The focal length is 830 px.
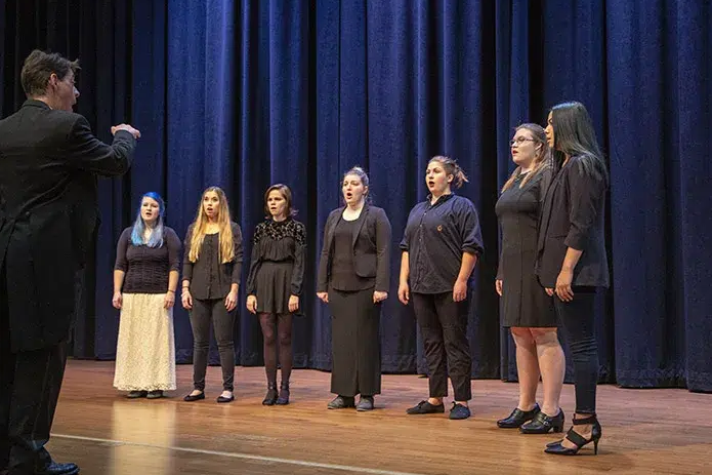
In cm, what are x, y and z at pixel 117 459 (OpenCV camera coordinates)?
(-93, 86, 320)

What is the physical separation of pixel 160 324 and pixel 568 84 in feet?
11.0

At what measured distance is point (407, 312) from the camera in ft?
21.4

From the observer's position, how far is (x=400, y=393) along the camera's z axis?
5.38 metres

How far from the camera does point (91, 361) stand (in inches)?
301

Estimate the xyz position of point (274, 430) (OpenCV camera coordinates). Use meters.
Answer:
(-0.39, 0.92, 3.92)

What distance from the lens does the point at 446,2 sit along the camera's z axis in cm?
644

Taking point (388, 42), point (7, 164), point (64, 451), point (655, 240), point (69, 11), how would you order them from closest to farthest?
1. point (7, 164)
2. point (64, 451)
3. point (655, 240)
4. point (388, 42)
5. point (69, 11)

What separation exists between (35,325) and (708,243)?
172 inches

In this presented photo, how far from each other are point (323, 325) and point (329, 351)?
8.5 inches

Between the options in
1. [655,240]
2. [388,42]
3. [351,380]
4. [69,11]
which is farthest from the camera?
[69,11]

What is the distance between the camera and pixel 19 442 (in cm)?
270

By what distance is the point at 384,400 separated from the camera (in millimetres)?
5030

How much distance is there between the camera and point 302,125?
7.12 m

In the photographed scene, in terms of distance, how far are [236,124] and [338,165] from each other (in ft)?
3.77

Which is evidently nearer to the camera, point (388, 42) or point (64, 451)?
point (64, 451)

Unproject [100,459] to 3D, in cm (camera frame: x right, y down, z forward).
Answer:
(-99, 86, 319)

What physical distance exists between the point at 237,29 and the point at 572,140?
4.73m

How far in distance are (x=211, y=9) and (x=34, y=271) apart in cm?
531

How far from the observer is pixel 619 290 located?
225 inches

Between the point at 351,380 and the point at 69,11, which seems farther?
the point at 69,11

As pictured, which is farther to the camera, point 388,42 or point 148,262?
point 388,42

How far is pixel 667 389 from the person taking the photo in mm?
5584
